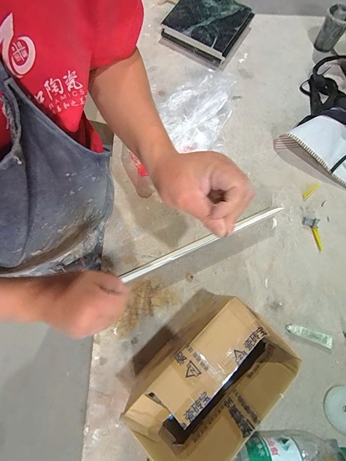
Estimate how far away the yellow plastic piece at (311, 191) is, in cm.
55.8
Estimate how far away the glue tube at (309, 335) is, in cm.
47.2
